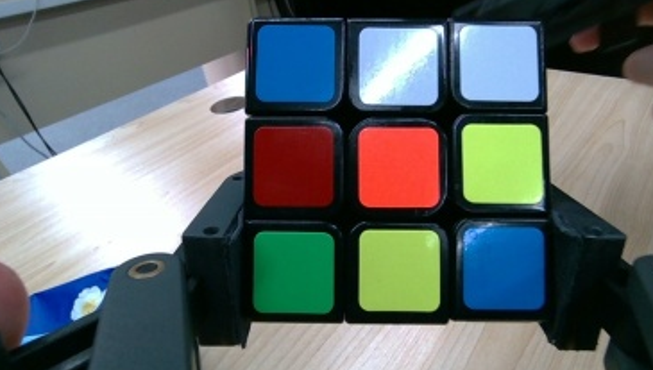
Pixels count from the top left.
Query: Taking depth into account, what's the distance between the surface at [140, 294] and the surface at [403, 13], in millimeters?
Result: 1337 mm
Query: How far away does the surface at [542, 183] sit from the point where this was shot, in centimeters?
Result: 7.7 cm
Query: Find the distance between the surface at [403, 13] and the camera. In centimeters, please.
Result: 124.2 cm
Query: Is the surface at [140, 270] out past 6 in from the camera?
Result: No
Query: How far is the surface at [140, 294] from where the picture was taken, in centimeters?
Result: 6.5 cm
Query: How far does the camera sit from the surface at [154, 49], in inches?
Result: 61.4 in
